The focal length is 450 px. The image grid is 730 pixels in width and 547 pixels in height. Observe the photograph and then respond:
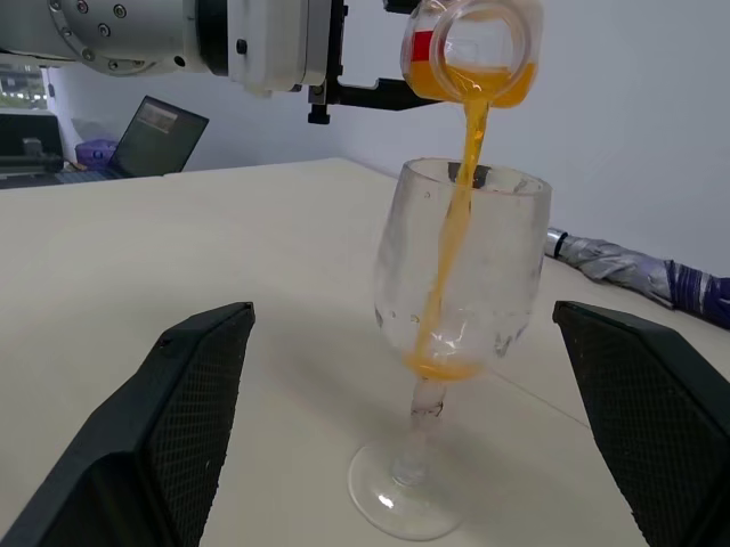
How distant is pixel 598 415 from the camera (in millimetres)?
87

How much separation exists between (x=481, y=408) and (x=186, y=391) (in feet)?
0.91

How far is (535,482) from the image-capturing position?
261mm

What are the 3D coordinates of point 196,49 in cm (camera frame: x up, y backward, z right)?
(11.9, -23.2, -8.5)

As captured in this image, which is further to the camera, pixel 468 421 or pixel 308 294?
pixel 308 294

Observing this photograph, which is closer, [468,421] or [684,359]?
[684,359]

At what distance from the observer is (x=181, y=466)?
66 mm

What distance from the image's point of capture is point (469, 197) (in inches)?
6.43

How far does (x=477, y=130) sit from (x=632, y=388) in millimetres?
142

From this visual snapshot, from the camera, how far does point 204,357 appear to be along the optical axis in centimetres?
7.6

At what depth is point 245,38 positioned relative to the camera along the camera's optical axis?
19.3 centimetres

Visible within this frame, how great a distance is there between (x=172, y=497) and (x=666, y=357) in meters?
0.08

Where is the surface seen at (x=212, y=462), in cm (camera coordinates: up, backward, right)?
(-3.2, -7.8, -2.5)

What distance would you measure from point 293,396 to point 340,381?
0.121ft

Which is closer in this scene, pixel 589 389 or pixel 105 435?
pixel 105 435

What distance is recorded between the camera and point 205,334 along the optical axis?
7.8cm

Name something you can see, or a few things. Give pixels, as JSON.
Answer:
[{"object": "drink", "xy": [454, 245]}]

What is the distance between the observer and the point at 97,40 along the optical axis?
23.1 cm
